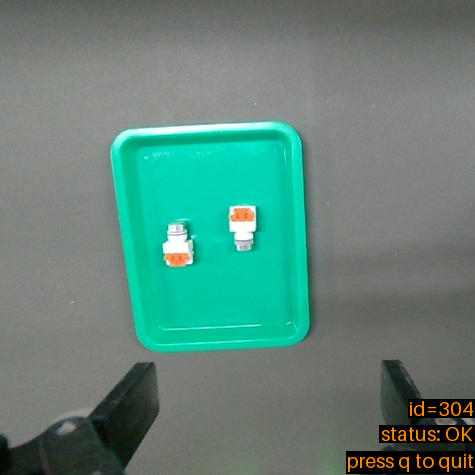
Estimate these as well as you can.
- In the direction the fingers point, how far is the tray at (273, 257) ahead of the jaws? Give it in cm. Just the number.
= 42.4
